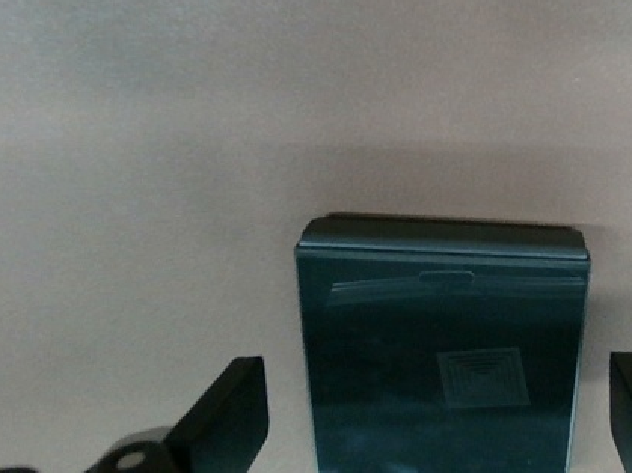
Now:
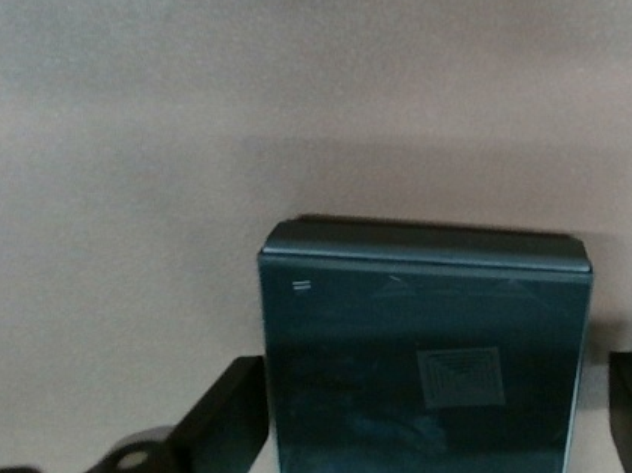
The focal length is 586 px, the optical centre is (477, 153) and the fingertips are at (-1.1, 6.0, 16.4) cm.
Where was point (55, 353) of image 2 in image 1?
[115, 339]
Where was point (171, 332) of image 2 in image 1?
[216, 320]
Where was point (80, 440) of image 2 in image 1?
[137, 418]
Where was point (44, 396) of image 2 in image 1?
[106, 378]
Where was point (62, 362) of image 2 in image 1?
[122, 347]
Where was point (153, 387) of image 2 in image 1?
[200, 370]
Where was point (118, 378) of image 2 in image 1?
[170, 362]
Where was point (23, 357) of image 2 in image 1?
[87, 343]
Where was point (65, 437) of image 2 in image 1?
[124, 415]
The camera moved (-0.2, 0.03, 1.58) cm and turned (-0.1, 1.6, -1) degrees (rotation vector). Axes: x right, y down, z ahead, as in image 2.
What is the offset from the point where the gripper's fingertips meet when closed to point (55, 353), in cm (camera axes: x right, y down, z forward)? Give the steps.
Same point in image 1: (115, 339)
Lens distortion: small
Corrected for the turn = (115, 339) rotated by (0.1, -1.6, 1) degrees = (89, 335)
Shift in x = 89 - 55 = 34 px
Pixels from centre = 89 - 477 = -388 px
Depth = (focal length * move right - pixels from centre * move ahead) / shift = (586 * (-0.2) - (-388) * 1.58) / 34 = (-117.2 - (-613.04)) / 34 = 495.84 / 34 = 14.6 cm
Right of the camera: about -10.7 cm
Down from the camera: about 5.1 cm
Offset = (right, down, depth) - fingertips = (-10.7, 5.1, 14.6) - (-1.1, 6.0, 16.4) = (-9.6, -0.9, -1.8) cm
Between the fingers? no
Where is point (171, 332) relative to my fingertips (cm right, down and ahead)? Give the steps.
Same point in image 1: (216, 320)
Lens distortion: small
Corrected for the turn = (216, 320) rotated by (0.1, -1.6, 1) degrees = (193, 316)
Shift in x = 193 - 171 = 22 px
Pixels from centre = 193 - 477 = -284 px
Depth = (focal length * move right - pixels from centre * move ahead) / shift = (586 * (-0.2) - (-284) * 1.58) / 22 = (-117.2 - (-448.72)) / 22 = 331.52 / 22 = 15.1 cm
Right of the camera = (x - centre x) * depth / focal length = (171 - 477) * 15.1 / 586 = -7.9 cm
Down from the camera = (y - centre y) * depth / focal length = (332 - 153) * 15.1 / 586 = 4.6 cm
Offset = (right, down, depth) - fingertips = (-7.9, 4.6, 15.1) - (-1.1, 6.0, 16.4) = (-6.8, -1.4, -1.3) cm
Between the fingers? no
